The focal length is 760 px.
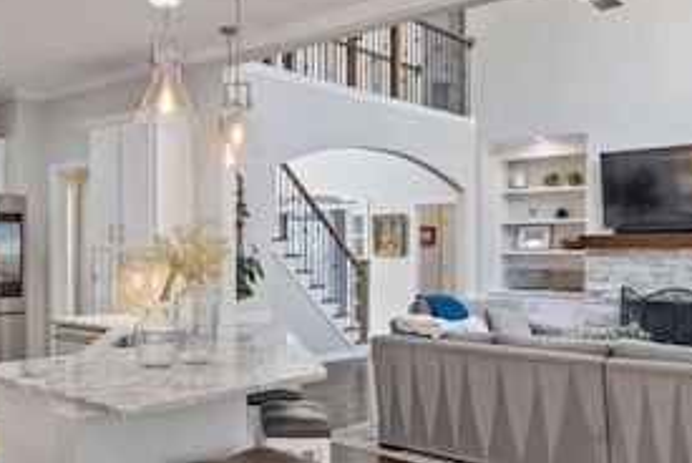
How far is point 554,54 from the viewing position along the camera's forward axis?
9579mm

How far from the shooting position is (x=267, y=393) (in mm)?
3503

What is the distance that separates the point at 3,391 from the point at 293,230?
242 inches

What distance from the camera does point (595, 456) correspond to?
14.6 feet

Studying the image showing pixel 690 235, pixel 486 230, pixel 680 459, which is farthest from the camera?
pixel 486 230

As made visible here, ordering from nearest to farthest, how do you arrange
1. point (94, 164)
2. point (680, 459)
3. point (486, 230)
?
1. point (680, 459)
2. point (94, 164)
3. point (486, 230)

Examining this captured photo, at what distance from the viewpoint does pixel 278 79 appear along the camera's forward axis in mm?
7419

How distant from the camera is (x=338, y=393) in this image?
22.9ft

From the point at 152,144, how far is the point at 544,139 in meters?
5.91

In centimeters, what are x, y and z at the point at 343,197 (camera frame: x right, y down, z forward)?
(-11, -51, 1156)

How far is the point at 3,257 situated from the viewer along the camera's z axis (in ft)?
18.9

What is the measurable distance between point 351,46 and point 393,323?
436 centimetres

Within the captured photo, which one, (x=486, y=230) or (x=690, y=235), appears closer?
(x=690, y=235)

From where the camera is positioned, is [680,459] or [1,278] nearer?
[680,459]

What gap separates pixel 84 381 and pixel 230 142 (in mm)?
1674

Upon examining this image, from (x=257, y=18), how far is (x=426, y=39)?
6046mm

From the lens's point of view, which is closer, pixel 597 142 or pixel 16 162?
pixel 16 162

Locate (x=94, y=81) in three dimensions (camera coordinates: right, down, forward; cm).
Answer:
(-203, -121, 581)

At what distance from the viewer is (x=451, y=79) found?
10547 mm

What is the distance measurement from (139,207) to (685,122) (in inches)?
241

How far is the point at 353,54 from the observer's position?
8.82m

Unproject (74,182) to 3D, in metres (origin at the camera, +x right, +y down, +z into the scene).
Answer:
(-2.52, -0.46, 6.66)

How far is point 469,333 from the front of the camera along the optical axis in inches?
202
